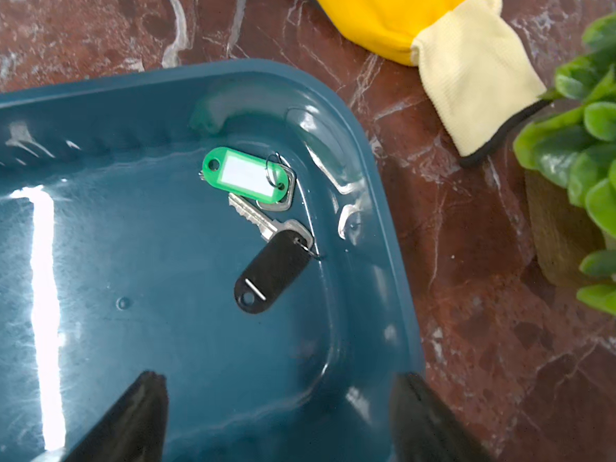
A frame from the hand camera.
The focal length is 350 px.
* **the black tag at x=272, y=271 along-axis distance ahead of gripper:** 0.090 metres
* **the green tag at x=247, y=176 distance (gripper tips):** 0.116 metres
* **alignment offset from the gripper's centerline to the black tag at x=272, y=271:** 0.004 metres left and 0.037 metres down
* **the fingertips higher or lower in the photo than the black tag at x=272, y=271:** lower
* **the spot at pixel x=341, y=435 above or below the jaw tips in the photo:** below
